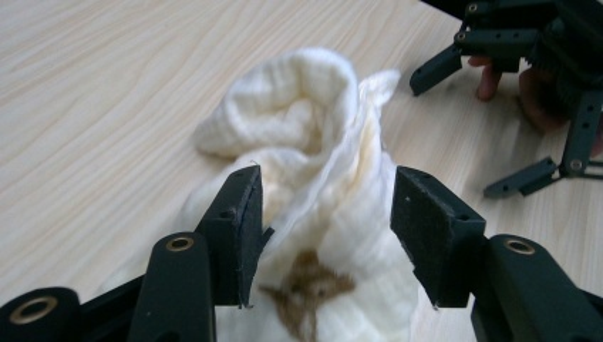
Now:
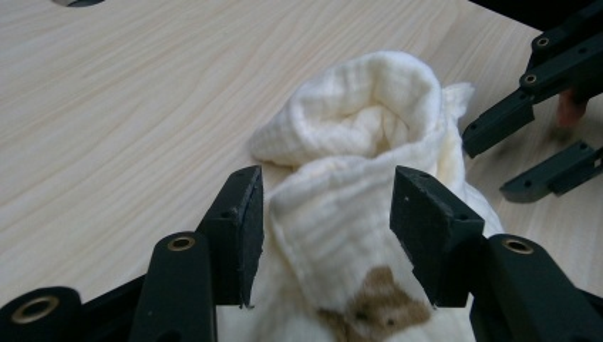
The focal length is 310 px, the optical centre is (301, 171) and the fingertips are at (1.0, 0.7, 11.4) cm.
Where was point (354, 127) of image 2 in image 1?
[286, 120]
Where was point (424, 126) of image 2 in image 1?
[343, 122]
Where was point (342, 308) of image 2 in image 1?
[278, 282]
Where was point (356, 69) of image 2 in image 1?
[279, 67]
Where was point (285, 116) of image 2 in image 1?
[221, 112]
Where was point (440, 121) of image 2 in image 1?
[357, 116]
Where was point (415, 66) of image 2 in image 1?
[333, 62]
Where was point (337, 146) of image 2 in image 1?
[271, 138]
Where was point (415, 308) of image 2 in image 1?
[342, 280]
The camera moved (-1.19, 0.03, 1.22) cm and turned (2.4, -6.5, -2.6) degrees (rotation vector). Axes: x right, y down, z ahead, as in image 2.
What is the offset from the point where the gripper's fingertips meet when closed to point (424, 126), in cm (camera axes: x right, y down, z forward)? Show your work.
Match in image 1: (343, 122)
Lens distortion: small
Without the rotation = (343, 122) rotated by (-2.4, 6.5, 2.6) degrees = (381, 137)
Disparity in x = 381 - 424 = -43 px
Pixels from centre = 381 - 301 = 80 px
Depth = (focal length * move right - pixels from centre * move ahead) / disparity = (310 * (-1.19) - 80 * 1.22) / (-43) = (-368.9 - 97.6) / (-43) = -466.5 / (-43) = 10.8 cm
Right of the camera = (x - centre x) * depth / focal length = (424 - 301) * 10.8 / 310 = 4.3 cm
Down from the camera = (y - centre y) * depth / focal length = (126 - 171) * 10.8 / 310 = -1.6 cm
Offset = (right, down, depth) - fingertips = (4.3, -1.6, 10.8) - (1.0, 0.7, 11.4) = (3.3, -2.3, -0.6) cm
Would closing now pinch that exact spot? no
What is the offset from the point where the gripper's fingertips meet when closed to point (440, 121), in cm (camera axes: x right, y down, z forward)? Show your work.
Match in image 1: (357, 116)
Lens distortion: small
Without the rotation = (357, 116) rotated by (-2.4, 6.5, 2.6) degrees = (396, 131)
Disparity in x = 396 - 440 = -44 px
Pixels from centre = 396 - 301 = 95 px
Depth = (focal length * move right - pixels from centre * move ahead) / disparity = (310 * (-1.19) - 95 * 1.22) / (-44) = (-368.9 - 115.9) / (-44) = -484.8 / (-44) = 11.0 cm
Right of the camera = (x - centre x) * depth / focal length = (440 - 301) * 11.0 / 310 = 4.9 cm
Down from the camera = (y - centre y) * depth / focal length = (121 - 171) * 11.0 / 310 = -1.8 cm
Offset = (right, down, depth) - fingertips = (4.9, -1.8, 11.0) - (1.0, 0.7, 11.4) = (3.9, -2.5, -0.4) cm
Would closing now pinch that exact spot? no
